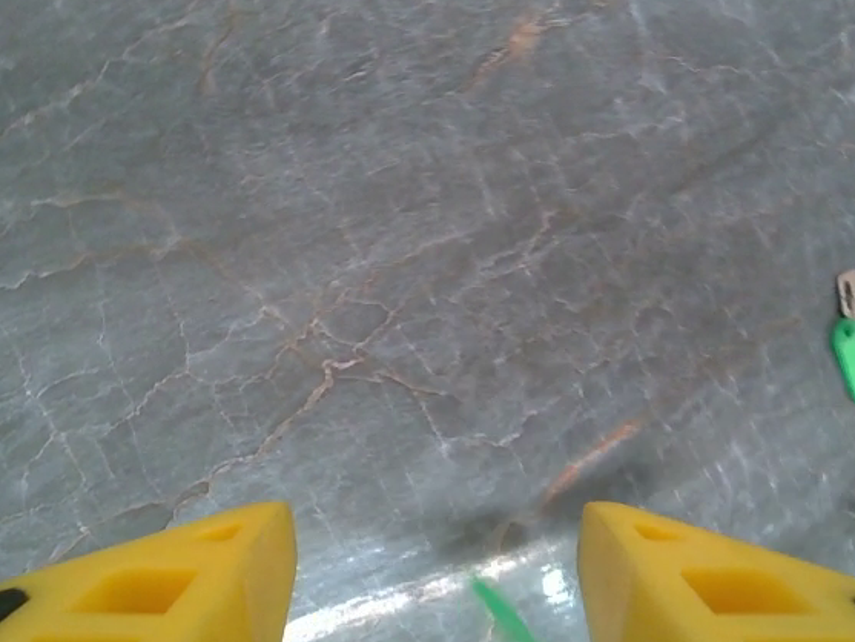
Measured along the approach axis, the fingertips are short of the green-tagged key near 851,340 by 8.0 in.
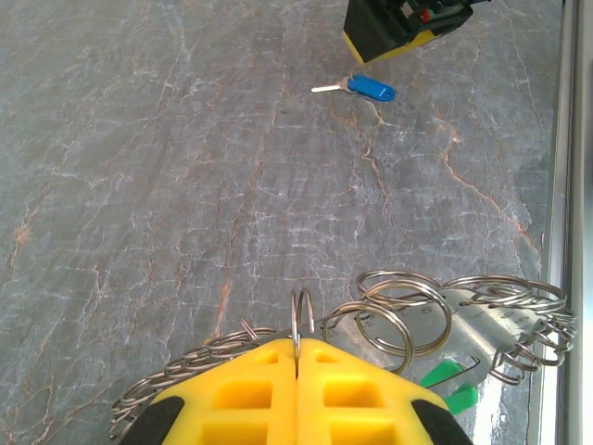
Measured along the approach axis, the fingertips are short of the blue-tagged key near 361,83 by 12.3 in.
